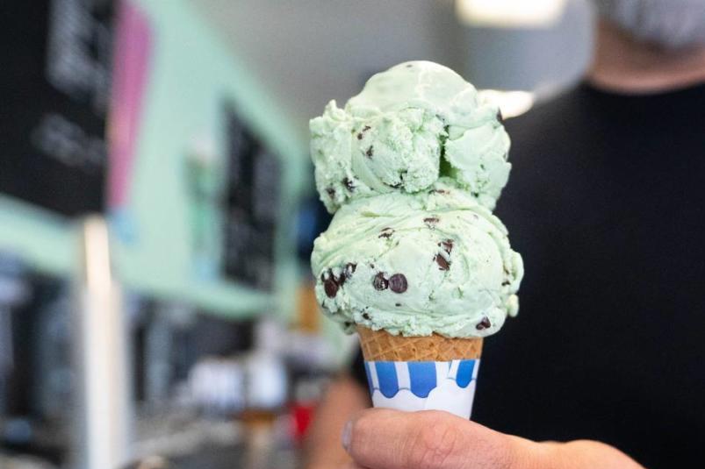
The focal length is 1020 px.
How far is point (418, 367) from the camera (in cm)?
37.9
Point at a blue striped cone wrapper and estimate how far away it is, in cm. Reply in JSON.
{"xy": [421, 372], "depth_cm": 37.9}
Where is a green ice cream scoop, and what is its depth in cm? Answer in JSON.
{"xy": [418, 266], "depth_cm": 36.7}
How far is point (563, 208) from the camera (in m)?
0.55
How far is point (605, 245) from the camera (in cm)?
54.5
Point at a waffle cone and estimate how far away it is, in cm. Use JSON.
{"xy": [416, 347], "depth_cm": 38.1}
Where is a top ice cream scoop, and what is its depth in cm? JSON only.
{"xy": [410, 138], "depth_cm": 37.3}
